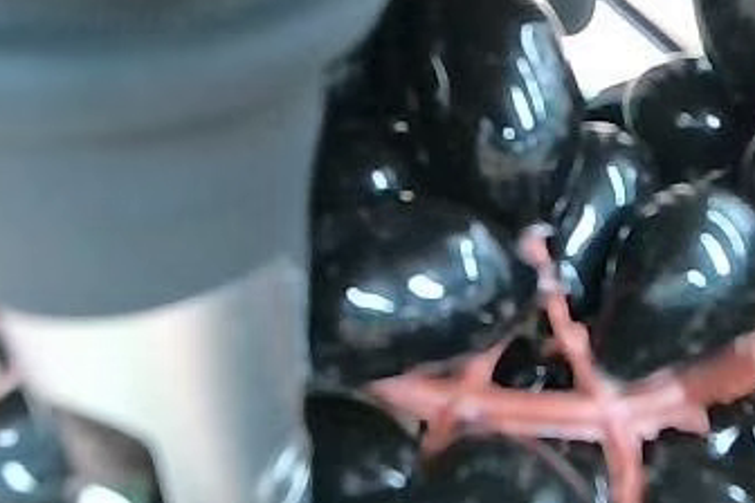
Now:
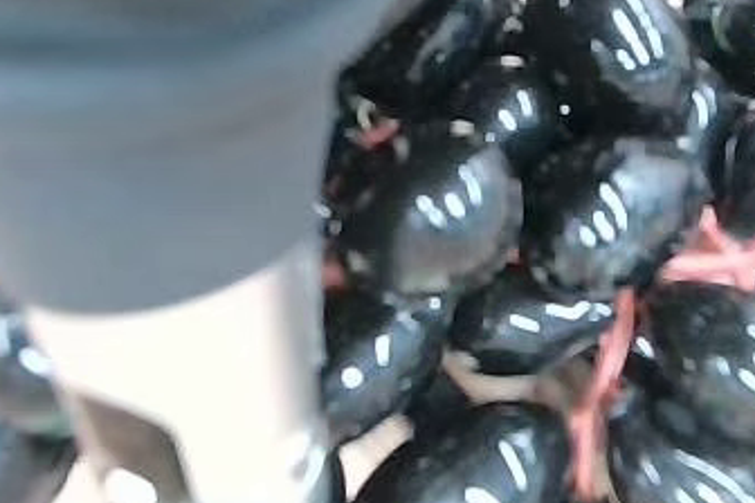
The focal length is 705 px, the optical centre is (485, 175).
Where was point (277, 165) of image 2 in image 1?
on the gripper
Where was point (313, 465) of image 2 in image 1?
on the gripper
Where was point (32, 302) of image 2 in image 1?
on the gripper
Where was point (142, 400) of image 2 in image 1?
on the gripper
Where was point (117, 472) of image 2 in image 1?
on the gripper
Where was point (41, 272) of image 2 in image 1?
on the gripper
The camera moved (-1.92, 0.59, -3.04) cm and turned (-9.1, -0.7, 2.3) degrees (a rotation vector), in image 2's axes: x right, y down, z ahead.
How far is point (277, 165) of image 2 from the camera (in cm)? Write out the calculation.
In image 1: it moves with the camera, so can't triangulate
Depth by eye ≈ 5.9 cm
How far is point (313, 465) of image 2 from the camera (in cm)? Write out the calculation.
In image 1: it moves with the camera, so can't triangulate
Depth by eye ≈ 8.2 cm
